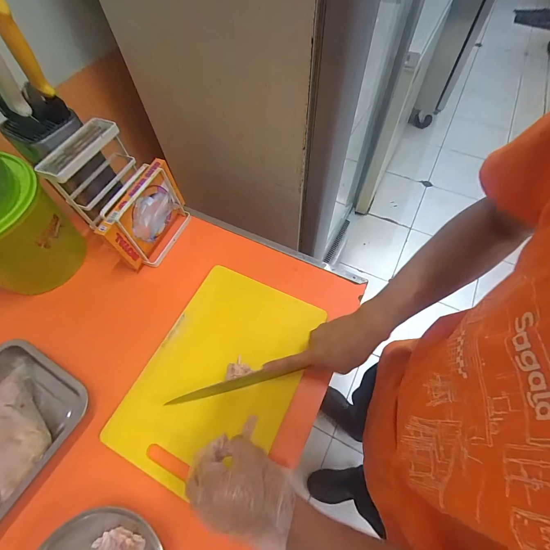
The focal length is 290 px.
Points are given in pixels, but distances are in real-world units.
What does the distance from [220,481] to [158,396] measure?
0.205m

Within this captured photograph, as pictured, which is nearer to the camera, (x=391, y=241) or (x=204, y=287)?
(x=204, y=287)

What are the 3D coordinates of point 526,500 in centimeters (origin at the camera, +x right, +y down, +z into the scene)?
(16.6, 14.9, 19.1)

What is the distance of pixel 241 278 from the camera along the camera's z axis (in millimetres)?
552

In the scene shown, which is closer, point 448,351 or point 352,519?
point 448,351

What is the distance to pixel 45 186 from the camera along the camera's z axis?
0.541 metres

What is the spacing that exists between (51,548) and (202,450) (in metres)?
0.188

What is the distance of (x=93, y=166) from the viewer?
1.874 ft

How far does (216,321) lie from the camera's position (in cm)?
52.5

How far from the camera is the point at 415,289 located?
41.4cm

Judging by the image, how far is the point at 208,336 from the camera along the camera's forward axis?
52.0 cm

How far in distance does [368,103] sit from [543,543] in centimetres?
118.4

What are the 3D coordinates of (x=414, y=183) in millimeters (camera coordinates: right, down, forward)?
(930, -613, 1928)

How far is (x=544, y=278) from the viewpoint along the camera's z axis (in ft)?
0.682

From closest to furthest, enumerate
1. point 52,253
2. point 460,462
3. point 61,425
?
1. point 460,462
2. point 61,425
3. point 52,253

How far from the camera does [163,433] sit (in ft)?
1.502

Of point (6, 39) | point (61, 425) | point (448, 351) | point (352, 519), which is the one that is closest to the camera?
point (448, 351)

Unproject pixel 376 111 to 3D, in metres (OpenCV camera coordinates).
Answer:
(0.391, -0.627, 1.110)

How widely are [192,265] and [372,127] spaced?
94.7 centimetres

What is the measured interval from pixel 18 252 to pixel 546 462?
789 mm

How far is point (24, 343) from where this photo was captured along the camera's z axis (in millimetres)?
504

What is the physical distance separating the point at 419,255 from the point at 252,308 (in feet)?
0.947

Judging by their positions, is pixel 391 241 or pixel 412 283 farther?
pixel 391 241
